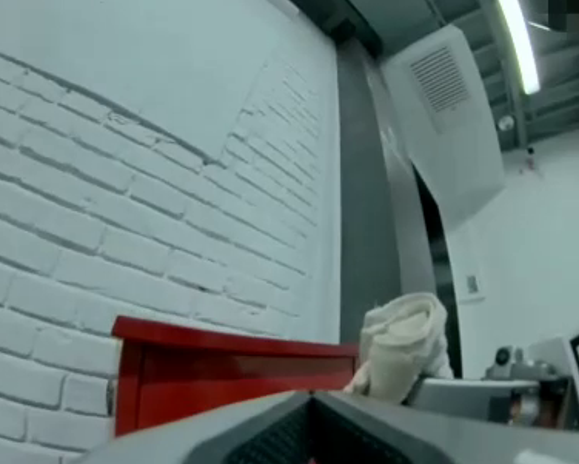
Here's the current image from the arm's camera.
Q1. From this vantage point, how far off is the point at [422, 121]?
1. 2.02 metres
2. 1.16 metres
A1. 1

Q2. please estimate depth for the point at [242, 150]
1. 2.20 metres
2. 1.47 metres
3. 0.99 metres
4. 0.66 metres
A2. 4

Q3. Quick one: depth of the point at [476, 307]?
1. 1.40 metres
2. 4.28 metres
3. 2.03 metres
4. 2.95 metres
A3. 3

Q4. Distance of the point at [282, 321] from the lens?
1. 1.02 metres
2. 0.30 metres
3. 0.55 metres
A4. 3

Q5. The point at [239, 227] is how far from the camera?
1. 0.84 metres
2. 0.25 metres
3. 0.56 metres
4. 0.38 metres
A5. 3

Q6. please estimate depth for the point at [475, 178]
1. 2.36 metres
2. 4.97 metres
A6. 1

Q7. The point at [239, 227] and the point at [282, 321]: distance?
1. 0.26 metres
2. 0.12 metres
A7. 1

Q8. In this picture, how far from the camera is the point at [490, 219]?
1. 2.34 metres
2. 4.92 metres
A8. 1

